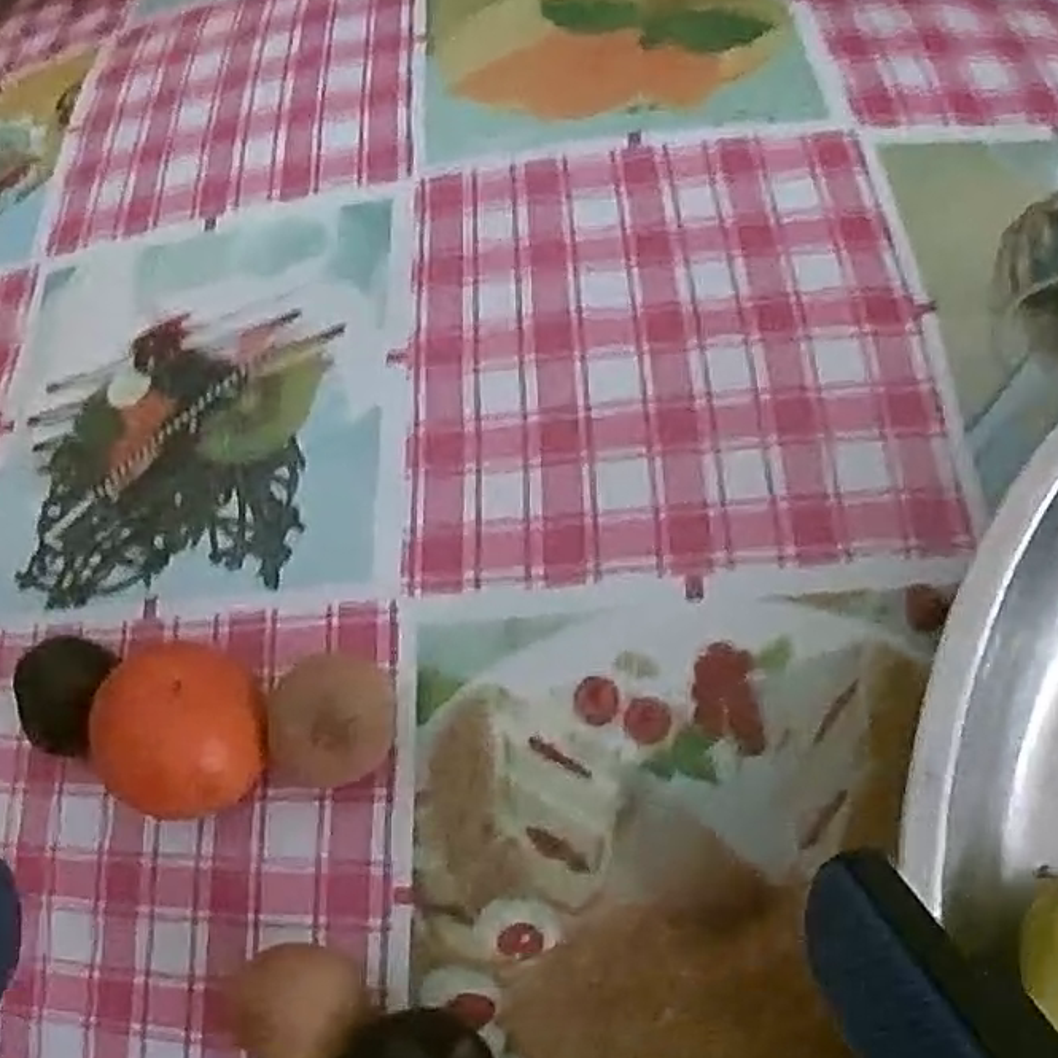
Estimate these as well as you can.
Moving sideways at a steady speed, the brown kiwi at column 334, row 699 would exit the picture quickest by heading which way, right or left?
left
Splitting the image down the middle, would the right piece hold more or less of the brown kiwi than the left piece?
less
